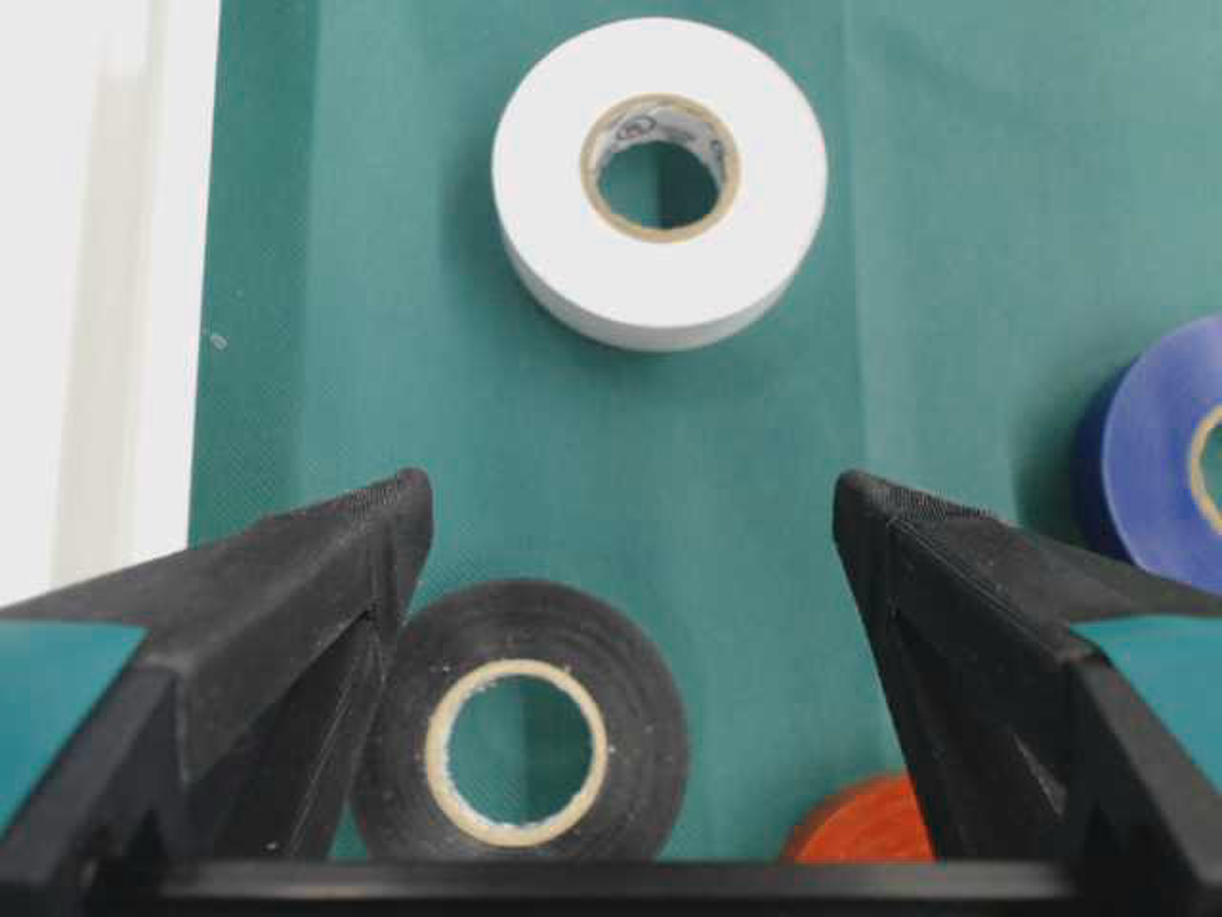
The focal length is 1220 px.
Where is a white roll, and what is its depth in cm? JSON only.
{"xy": [625, 85], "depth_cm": 27.9}
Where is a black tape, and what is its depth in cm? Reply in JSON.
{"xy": [520, 619], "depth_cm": 25.3}
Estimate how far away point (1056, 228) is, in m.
0.295
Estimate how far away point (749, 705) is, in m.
0.267
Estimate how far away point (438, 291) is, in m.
0.286
